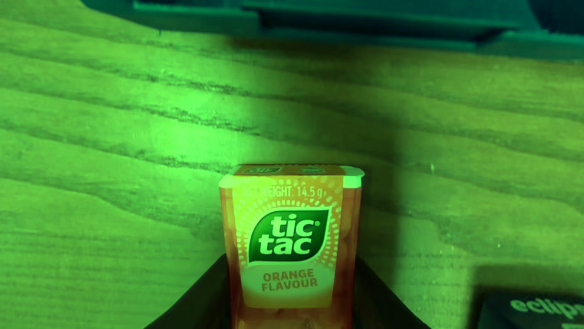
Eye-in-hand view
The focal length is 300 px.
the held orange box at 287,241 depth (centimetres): 7.7
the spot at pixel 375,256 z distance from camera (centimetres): 9.7
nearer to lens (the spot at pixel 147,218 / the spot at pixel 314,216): spot at pixel 314,216
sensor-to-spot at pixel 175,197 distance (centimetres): 9.5
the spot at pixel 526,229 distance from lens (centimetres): 9.5
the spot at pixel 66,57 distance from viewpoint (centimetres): 8.9
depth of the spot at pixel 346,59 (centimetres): 8.8
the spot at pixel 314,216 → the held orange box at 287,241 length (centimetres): 1.0
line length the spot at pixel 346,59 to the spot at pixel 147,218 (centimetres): 8.1
